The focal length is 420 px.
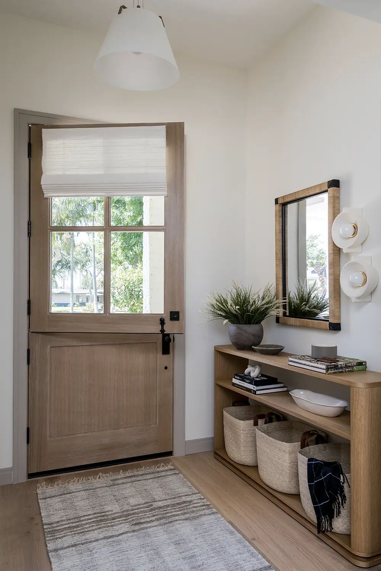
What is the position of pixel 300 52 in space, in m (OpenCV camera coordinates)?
(0.72, -1.53, 2.77)

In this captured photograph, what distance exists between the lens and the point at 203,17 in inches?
108

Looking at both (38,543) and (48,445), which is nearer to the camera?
(38,543)

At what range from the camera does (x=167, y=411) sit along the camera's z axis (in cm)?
308

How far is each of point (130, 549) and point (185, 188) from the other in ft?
7.56

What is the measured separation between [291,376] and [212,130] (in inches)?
75.1

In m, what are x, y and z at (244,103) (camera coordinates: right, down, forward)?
(0.43, -1.45, 3.36)

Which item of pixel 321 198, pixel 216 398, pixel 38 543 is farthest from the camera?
pixel 216 398

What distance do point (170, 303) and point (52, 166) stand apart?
3.88 ft

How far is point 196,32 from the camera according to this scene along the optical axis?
2.89 metres

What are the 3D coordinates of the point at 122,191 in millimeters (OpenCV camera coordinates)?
(-450, -621, 2787)

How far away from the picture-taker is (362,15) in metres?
1.64

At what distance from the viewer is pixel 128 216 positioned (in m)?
2.86

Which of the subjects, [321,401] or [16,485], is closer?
[321,401]

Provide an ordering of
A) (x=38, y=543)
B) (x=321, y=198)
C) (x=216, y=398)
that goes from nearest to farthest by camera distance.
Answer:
(x=38, y=543) → (x=321, y=198) → (x=216, y=398)

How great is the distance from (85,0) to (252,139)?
1.46 metres

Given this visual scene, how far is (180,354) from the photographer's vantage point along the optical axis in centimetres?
311

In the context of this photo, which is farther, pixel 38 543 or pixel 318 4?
pixel 318 4

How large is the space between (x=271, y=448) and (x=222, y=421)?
75cm

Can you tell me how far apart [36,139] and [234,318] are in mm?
1775

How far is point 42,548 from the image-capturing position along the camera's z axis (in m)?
2.00

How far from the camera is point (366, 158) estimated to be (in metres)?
2.22

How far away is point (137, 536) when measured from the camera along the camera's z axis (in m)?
2.07
